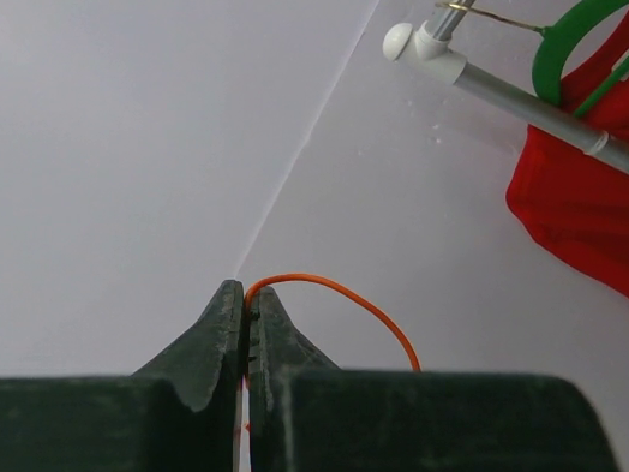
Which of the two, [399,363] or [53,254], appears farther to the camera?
[399,363]

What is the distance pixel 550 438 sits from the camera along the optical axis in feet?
0.112

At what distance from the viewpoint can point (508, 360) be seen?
59.0 cm

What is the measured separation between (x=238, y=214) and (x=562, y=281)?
0.354 meters

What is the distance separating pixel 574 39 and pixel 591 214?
20.4cm

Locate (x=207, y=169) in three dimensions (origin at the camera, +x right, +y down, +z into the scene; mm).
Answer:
(-114, -70, 538)

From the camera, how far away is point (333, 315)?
0.564 metres

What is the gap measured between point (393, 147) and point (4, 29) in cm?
42.6

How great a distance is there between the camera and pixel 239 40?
0.530 meters

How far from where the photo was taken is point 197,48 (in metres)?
0.526

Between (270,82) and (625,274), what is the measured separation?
16.22 inches

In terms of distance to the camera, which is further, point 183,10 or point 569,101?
point 183,10

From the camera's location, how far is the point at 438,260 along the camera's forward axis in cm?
57.2

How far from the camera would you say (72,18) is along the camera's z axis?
509 mm

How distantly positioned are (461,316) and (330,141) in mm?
235

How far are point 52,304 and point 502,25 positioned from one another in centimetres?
55.7

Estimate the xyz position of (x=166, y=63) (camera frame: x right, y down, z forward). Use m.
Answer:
(-0.155, -0.181, 0.524)

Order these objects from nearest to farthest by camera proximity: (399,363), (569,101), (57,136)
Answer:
1. (569,101)
2. (57,136)
3. (399,363)

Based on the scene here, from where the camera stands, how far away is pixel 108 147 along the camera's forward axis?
52.5 cm

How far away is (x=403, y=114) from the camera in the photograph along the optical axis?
55.4cm

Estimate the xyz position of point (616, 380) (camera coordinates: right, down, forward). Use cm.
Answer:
(32.5, 15.6, 60.4)

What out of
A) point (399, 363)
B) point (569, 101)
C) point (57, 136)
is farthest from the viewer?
point (399, 363)
